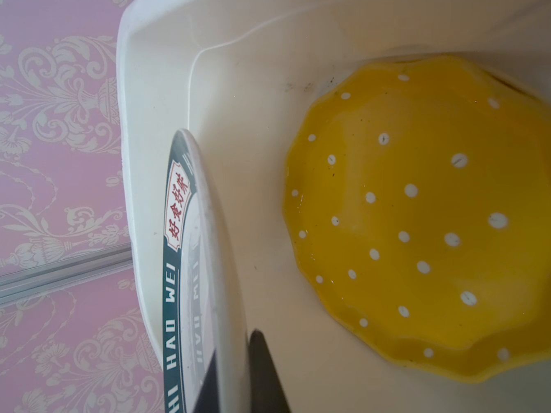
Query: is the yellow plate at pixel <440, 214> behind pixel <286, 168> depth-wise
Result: Nope
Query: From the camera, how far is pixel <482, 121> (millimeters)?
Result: 162 millimeters
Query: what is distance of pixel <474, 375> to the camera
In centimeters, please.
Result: 18.2 centimeters
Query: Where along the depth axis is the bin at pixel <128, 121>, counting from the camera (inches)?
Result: 7.2 inches
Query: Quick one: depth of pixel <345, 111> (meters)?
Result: 0.218 meters
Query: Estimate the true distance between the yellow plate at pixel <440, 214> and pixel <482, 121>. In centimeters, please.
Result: 5.5 centimeters
